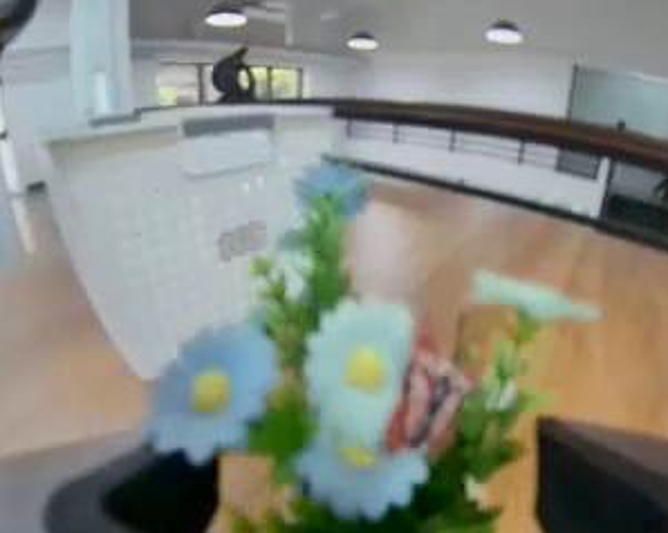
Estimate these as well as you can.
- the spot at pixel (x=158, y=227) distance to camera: 0.235 meters
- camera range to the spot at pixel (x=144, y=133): 0.205 meters
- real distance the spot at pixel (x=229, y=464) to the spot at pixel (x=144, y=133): 0.240 meters
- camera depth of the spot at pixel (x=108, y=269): 0.232 meters
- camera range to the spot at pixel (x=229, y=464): 0.223 meters
